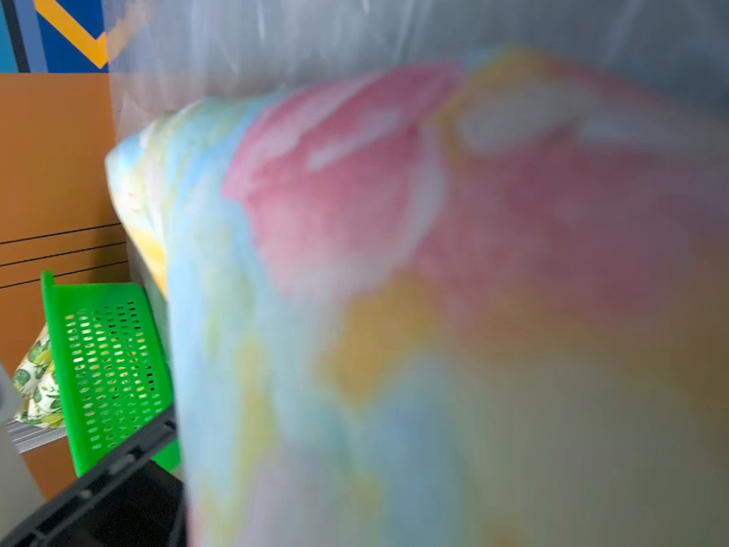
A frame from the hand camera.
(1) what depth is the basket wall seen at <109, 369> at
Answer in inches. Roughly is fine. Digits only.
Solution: 15
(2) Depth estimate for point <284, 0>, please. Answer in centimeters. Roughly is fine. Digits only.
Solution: 11
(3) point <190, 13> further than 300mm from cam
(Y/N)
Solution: N
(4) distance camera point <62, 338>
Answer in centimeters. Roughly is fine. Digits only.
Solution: 36
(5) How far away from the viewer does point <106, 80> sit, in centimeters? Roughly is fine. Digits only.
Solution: 40
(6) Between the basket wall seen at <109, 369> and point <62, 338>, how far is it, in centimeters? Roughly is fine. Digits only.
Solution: 5
